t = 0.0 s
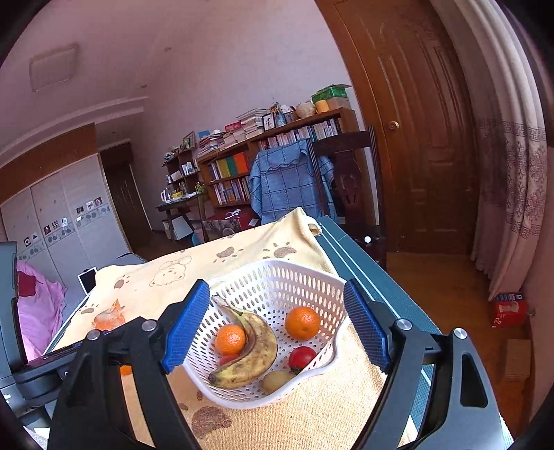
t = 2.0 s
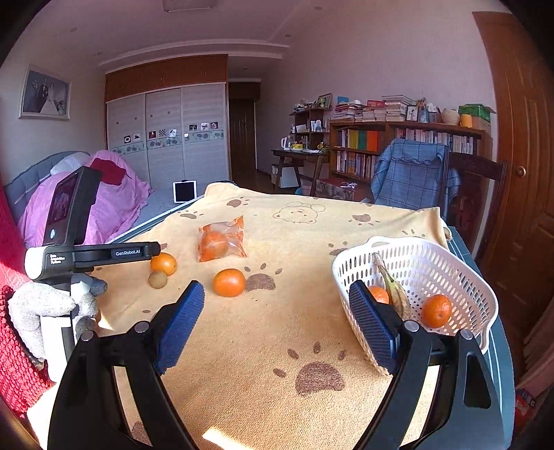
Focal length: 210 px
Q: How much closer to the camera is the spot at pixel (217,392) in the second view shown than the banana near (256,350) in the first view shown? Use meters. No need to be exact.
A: 0.04 meters
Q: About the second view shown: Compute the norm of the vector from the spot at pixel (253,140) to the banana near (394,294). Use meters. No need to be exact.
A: Approximately 5.96 meters
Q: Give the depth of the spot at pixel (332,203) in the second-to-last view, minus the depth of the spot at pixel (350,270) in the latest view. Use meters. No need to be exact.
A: 1.04 meters
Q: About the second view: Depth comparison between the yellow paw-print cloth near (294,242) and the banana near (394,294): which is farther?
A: The yellow paw-print cloth
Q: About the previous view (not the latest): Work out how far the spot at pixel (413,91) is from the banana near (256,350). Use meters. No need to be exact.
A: Approximately 1.52 meters
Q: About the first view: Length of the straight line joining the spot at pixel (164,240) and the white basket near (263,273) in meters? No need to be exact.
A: Approximately 3.98 meters
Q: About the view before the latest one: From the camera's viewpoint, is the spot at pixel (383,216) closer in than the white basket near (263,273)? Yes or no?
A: No
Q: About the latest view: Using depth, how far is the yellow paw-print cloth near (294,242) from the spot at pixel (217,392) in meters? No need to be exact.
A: Approximately 0.28 meters
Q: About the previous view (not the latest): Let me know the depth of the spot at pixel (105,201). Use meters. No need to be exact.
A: Approximately 2.85 meters
